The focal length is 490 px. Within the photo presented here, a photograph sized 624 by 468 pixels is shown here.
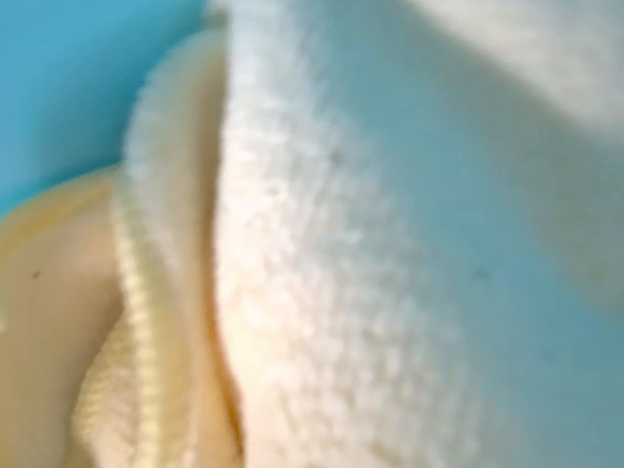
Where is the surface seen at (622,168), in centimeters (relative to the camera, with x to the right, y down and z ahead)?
(4.0, -0.8, 6.3)

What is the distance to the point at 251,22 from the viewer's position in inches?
2.66

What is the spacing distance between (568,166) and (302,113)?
3.5cm

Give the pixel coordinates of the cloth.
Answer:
(430, 234)

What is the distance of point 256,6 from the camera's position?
68 millimetres

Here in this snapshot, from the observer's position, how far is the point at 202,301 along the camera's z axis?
0.072m

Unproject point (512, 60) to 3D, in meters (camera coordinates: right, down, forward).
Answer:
(0.026, -0.021, 0.062)

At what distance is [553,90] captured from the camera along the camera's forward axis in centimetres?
6.2

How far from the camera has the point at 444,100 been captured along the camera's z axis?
6.3 centimetres

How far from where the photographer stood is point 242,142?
0.065m

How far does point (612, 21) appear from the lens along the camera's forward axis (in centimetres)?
6.1

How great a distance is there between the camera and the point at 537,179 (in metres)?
0.063
